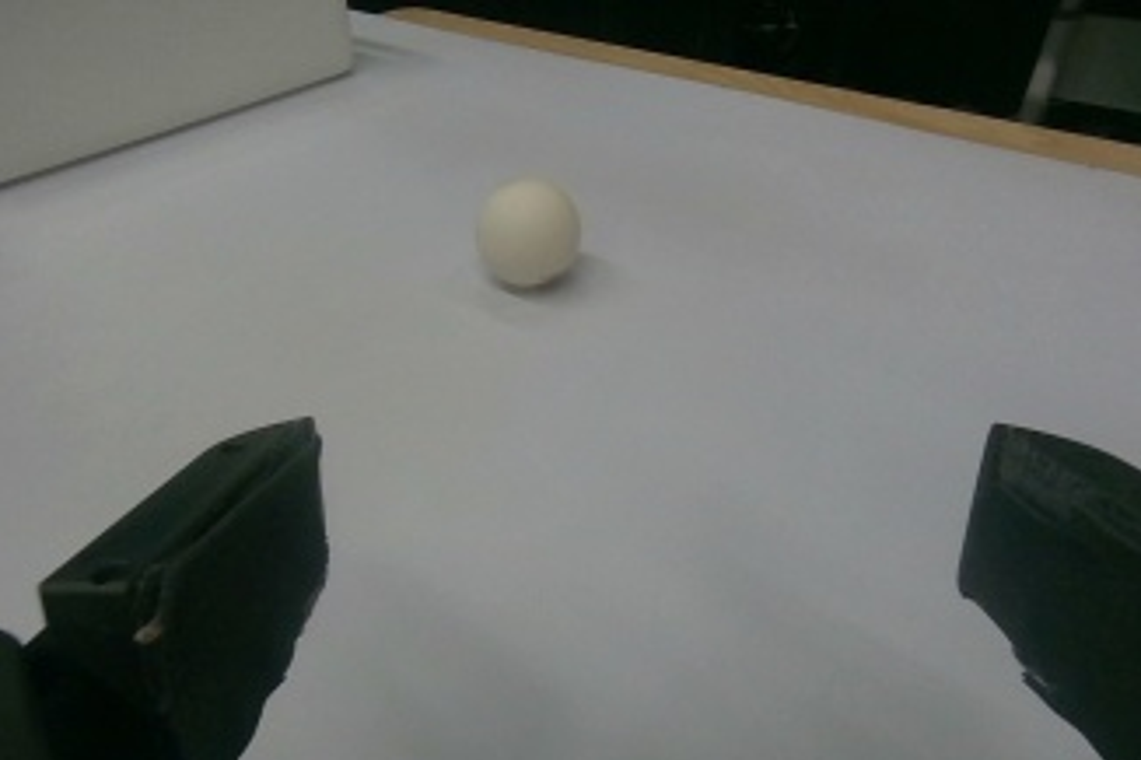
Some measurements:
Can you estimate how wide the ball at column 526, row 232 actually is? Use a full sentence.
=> Edge to edge, the ball at column 526, row 232 spans 0.037 m.
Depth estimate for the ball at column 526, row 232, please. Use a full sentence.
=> The image puts the ball at column 526, row 232 at a depth of 0.271 m.
